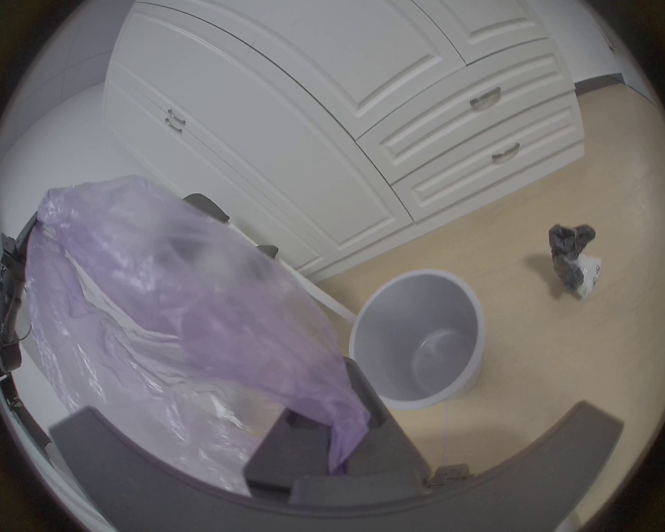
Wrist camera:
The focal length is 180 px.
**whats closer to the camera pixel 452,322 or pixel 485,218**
Pixel 452,322.

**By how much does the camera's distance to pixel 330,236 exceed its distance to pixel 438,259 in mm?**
Approximately 218 millimetres.

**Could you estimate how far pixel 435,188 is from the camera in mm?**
Approximately 527 millimetres.

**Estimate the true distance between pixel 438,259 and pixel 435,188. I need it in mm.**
Approximately 240 millimetres.

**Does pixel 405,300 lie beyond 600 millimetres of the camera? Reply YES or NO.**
NO.

